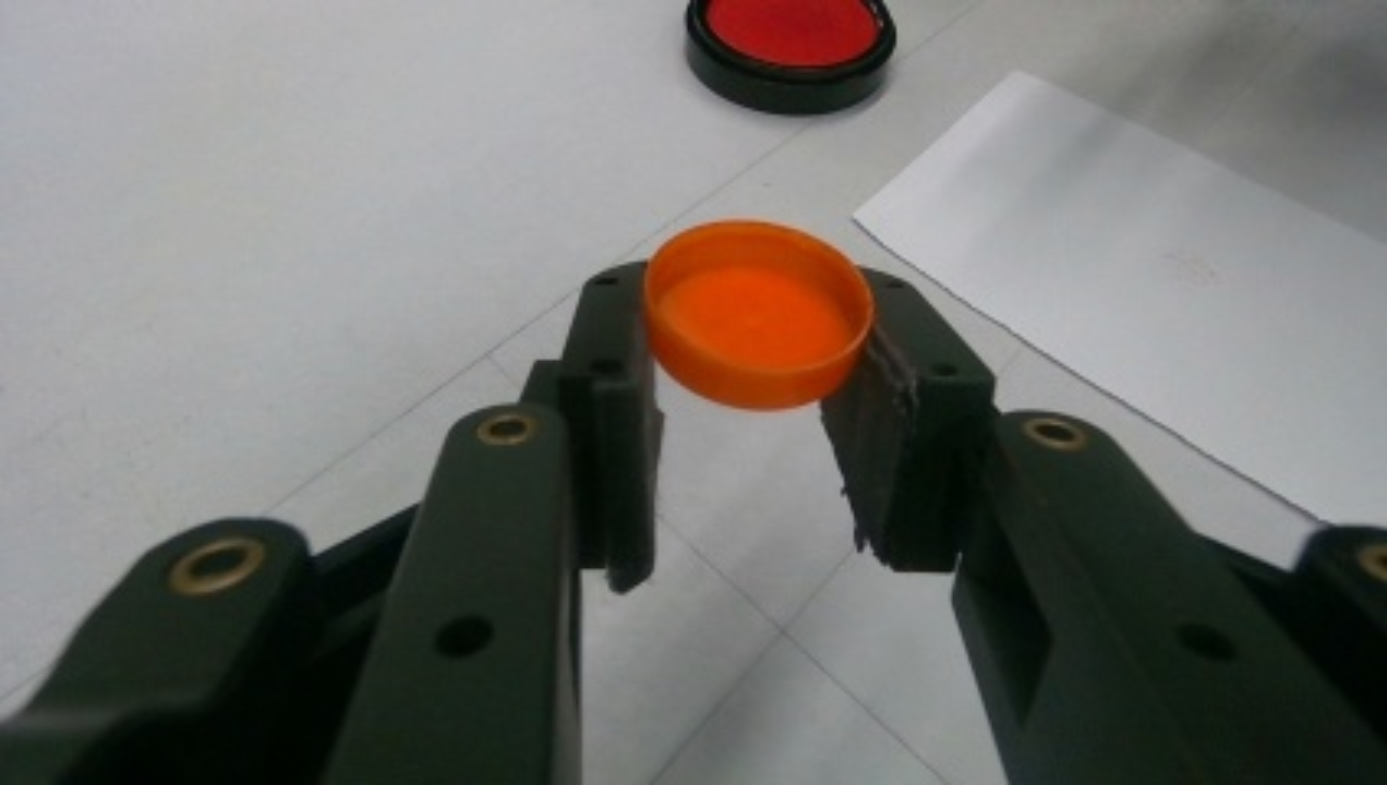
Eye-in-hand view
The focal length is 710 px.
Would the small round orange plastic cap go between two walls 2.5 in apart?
yes
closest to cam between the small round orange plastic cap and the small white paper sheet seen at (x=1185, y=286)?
small round orange plastic cap
